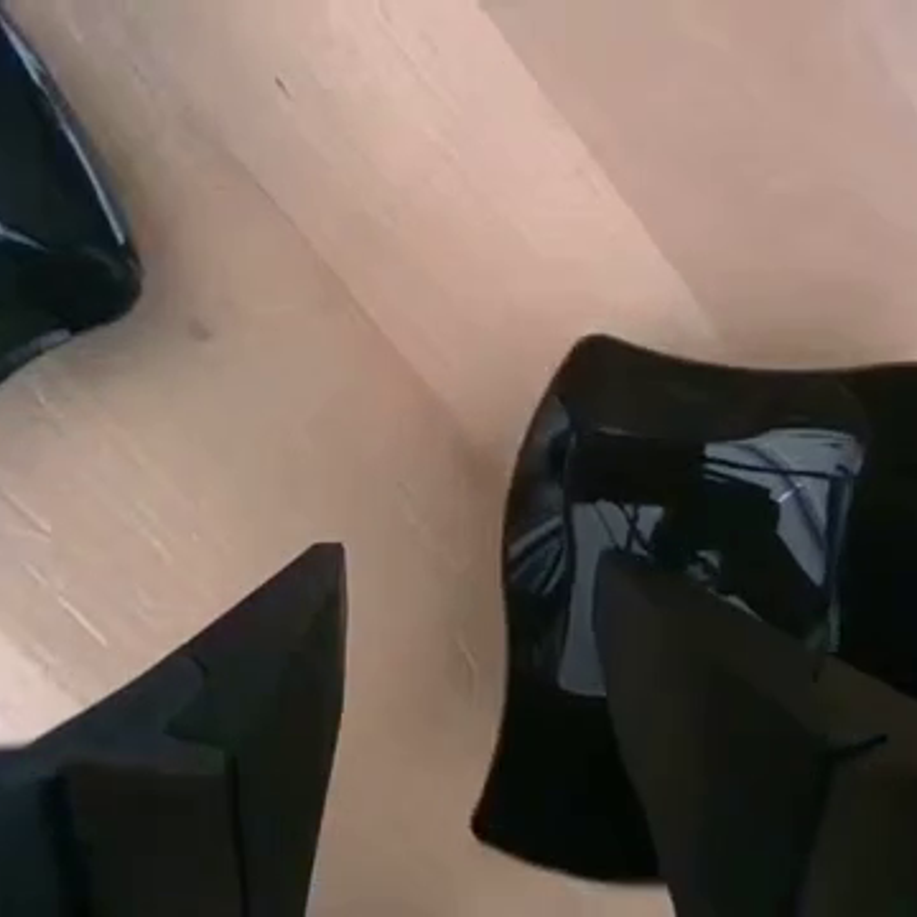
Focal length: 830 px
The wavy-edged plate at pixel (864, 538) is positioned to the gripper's right.
